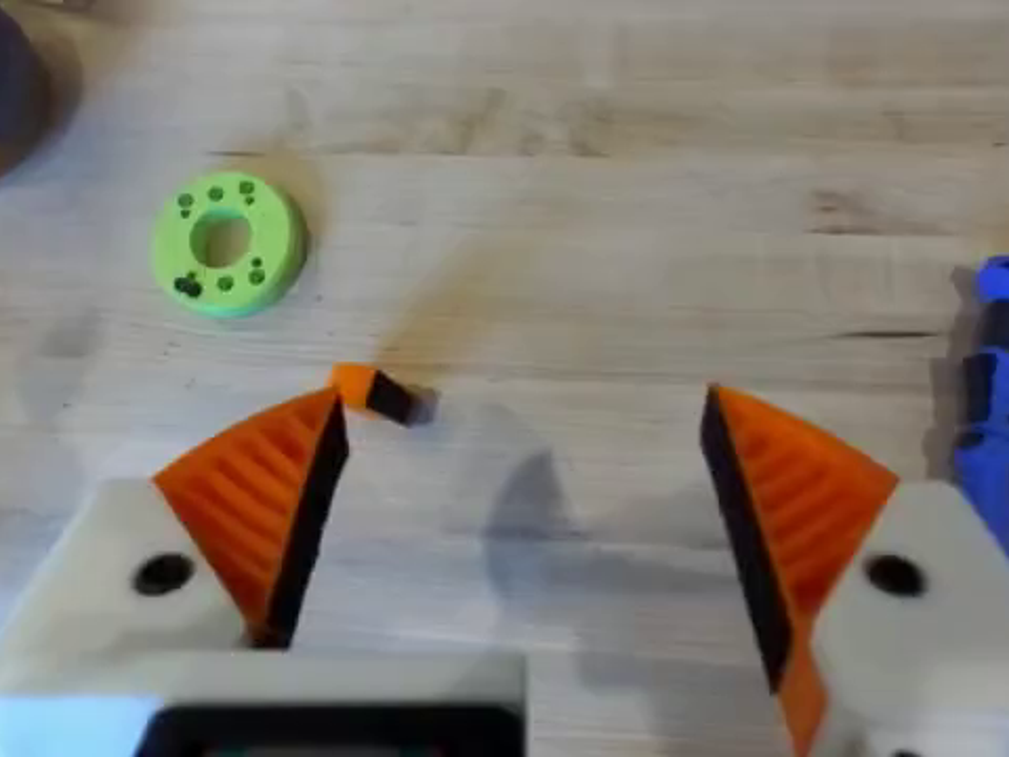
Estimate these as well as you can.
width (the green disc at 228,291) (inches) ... 3.5
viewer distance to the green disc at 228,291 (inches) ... 17.9
